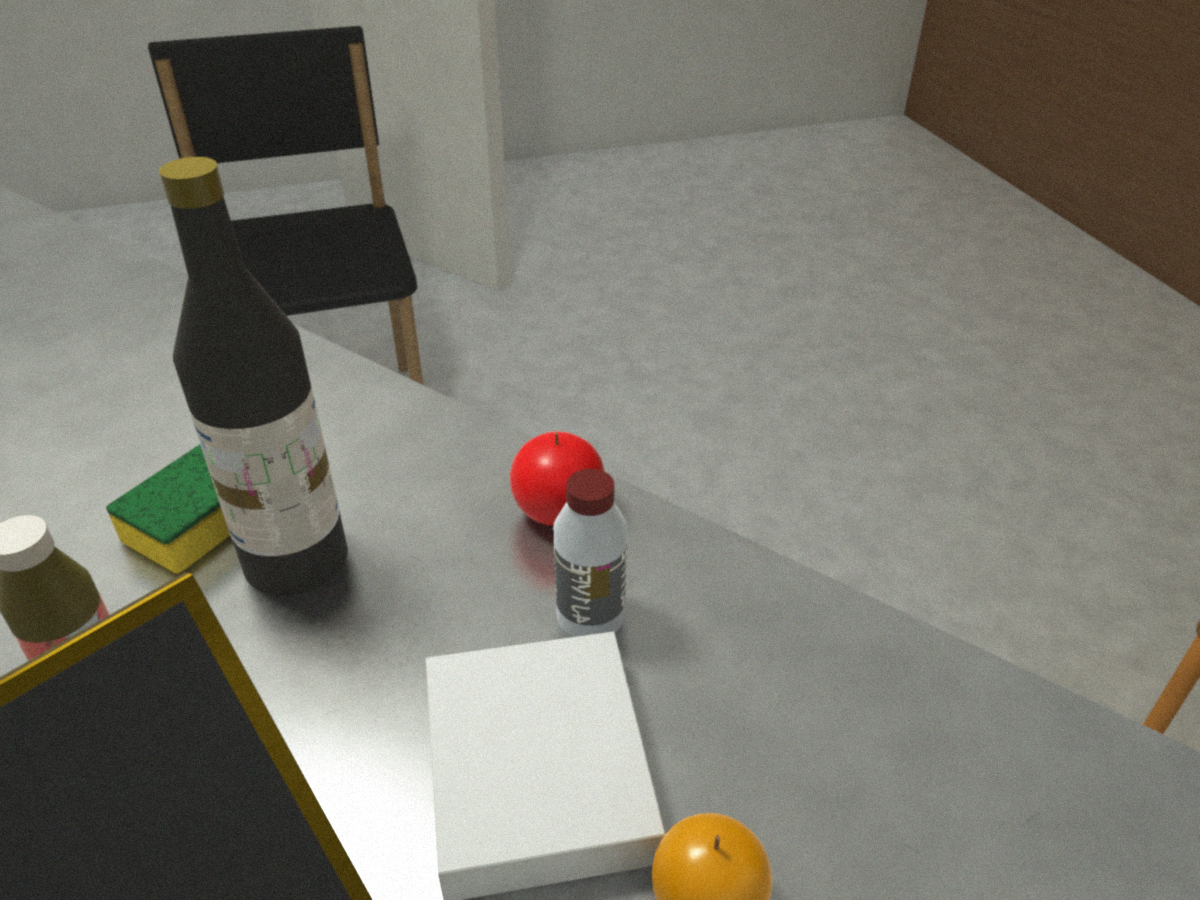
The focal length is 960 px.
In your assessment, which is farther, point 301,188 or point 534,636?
point 301,188

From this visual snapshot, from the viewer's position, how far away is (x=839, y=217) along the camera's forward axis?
323.4cm

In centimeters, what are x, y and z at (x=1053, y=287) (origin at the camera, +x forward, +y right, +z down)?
(287.2, 135.9, -48.7)

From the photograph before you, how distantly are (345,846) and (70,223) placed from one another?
3.006ft

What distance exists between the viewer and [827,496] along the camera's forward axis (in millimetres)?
2138

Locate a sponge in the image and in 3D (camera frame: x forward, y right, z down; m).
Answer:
[172,514], at (0.695, -0.310, 0.047)

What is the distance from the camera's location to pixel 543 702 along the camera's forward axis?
0.57 m

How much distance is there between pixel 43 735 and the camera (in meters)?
0.39

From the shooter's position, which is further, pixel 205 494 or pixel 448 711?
pixel 205 494

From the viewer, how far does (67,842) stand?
39.3 centimetres

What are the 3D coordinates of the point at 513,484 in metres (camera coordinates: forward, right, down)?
(0.716, -0.065, 0.026)

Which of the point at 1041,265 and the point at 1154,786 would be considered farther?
the point at 1041,265

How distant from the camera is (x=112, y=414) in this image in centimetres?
84.8

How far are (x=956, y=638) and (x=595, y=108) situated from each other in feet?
10.67

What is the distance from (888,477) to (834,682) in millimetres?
1645

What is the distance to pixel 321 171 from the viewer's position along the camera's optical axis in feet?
11.21

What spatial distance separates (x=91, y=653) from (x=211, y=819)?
0.310 feet

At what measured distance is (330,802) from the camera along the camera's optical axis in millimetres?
558
